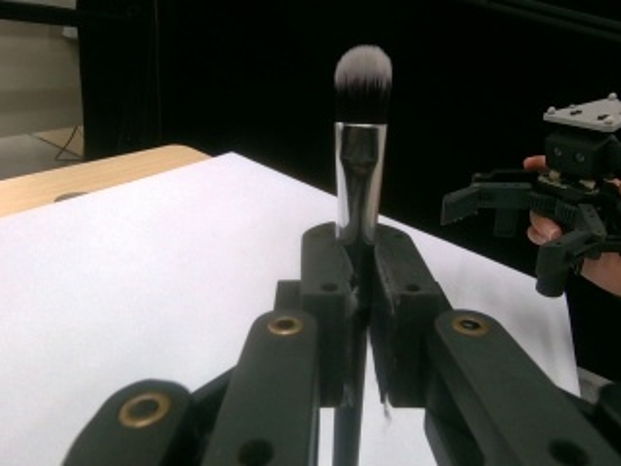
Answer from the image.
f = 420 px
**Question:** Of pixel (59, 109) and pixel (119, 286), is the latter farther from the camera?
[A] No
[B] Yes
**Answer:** A

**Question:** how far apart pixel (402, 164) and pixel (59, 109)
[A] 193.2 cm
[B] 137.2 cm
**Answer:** B

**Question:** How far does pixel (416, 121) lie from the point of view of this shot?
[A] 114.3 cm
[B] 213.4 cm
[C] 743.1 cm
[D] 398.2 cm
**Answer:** A

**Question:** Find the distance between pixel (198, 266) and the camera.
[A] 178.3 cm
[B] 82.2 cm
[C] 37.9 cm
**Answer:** C

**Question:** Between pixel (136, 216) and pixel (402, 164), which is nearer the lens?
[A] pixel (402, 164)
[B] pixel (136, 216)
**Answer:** B

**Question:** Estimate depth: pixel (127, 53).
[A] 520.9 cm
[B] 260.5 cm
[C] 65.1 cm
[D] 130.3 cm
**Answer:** D

